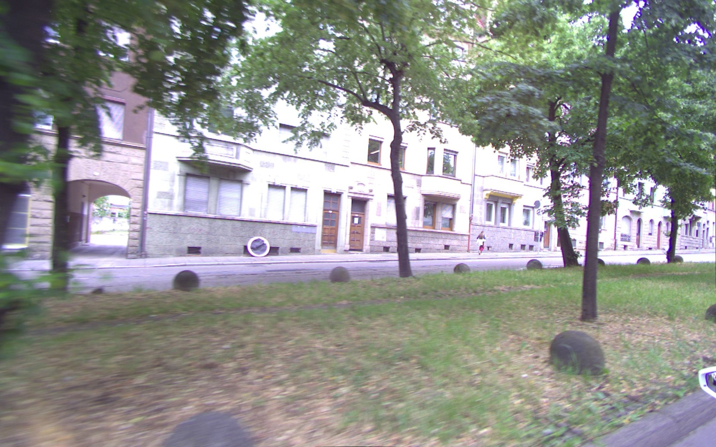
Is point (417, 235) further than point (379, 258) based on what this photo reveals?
Yes

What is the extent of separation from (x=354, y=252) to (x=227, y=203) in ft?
23.3

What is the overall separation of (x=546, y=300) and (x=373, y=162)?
15832 mm

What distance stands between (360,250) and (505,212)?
12.6m

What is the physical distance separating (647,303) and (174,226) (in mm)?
16242

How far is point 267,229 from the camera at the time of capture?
17968mm

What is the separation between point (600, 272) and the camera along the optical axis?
10.6 meters

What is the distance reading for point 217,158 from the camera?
16130 millimetres

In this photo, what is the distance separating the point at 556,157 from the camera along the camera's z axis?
12.0 metres

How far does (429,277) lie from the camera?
8578mm

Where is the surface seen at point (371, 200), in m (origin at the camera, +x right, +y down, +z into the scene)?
(0.64, -1.38, 21.03)

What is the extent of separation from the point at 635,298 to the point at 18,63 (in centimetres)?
869

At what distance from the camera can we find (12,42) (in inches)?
69.9

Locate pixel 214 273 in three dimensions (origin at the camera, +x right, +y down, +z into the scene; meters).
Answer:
(-4.20, 1.30, 10.55)

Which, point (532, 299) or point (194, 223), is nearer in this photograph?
point (532, 299)

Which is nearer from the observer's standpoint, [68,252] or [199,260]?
[68,252]

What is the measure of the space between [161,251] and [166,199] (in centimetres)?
215

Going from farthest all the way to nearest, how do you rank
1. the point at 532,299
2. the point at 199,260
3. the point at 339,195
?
the point at 339,195, the point at 199,260, the point at 532,299

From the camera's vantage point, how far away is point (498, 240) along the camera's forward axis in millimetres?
26514

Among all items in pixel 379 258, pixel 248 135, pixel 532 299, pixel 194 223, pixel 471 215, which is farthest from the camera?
pixel 471 215

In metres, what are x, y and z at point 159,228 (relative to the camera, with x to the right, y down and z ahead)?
(-8.59, 0.10, 15.65)

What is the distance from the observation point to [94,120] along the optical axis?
5073mm

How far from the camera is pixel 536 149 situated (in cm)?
1392
